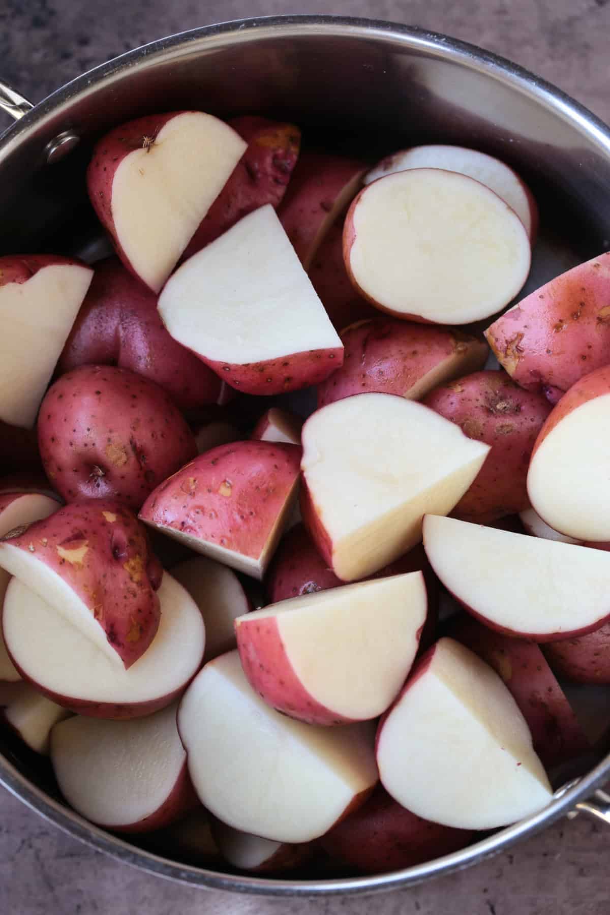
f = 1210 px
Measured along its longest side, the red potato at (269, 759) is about 6.3 centimetres.
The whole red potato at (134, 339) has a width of 5.8 centimetres.
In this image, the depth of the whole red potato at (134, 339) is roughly 41.5 centimetres.
